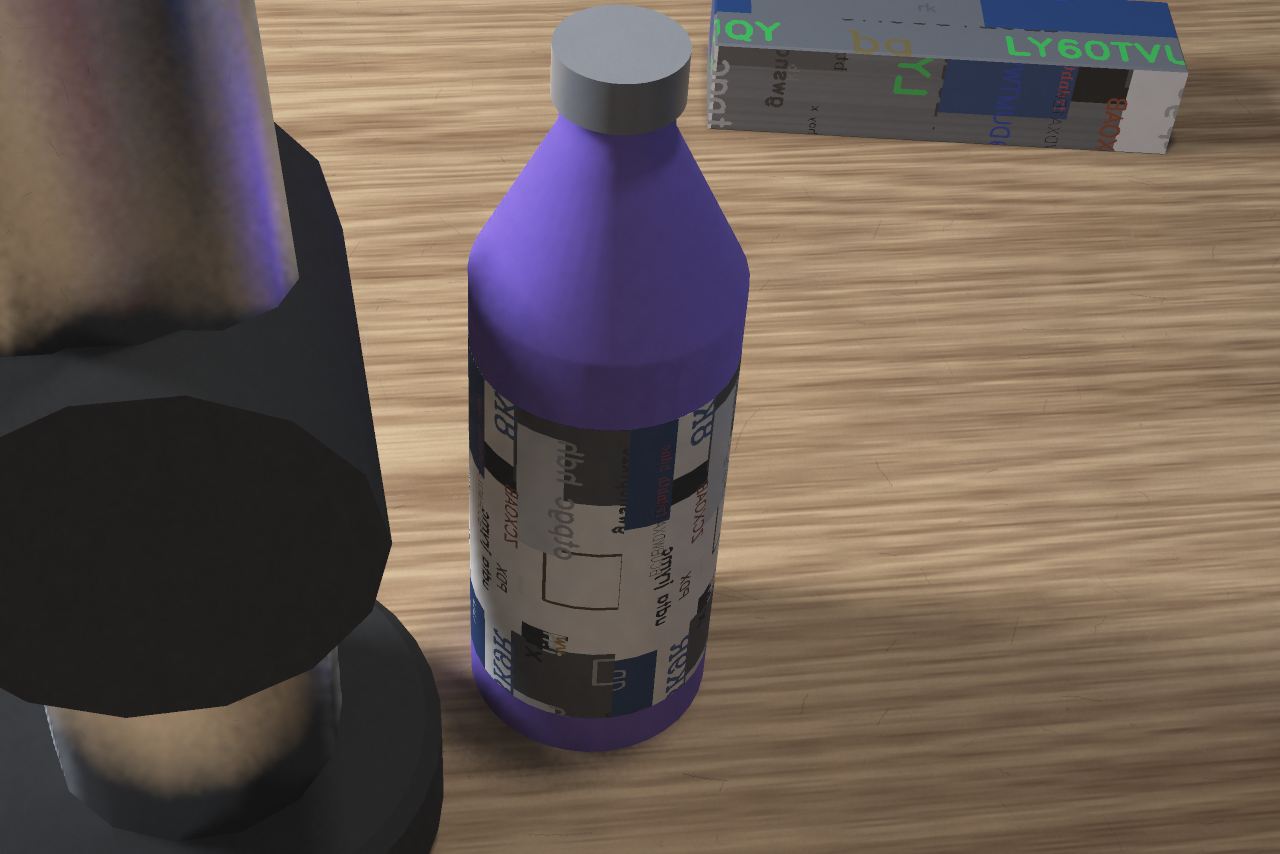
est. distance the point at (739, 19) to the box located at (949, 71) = 8.0 centimetres.
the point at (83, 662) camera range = 40.7 centimetres.
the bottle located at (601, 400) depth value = 45.6 centimetres.
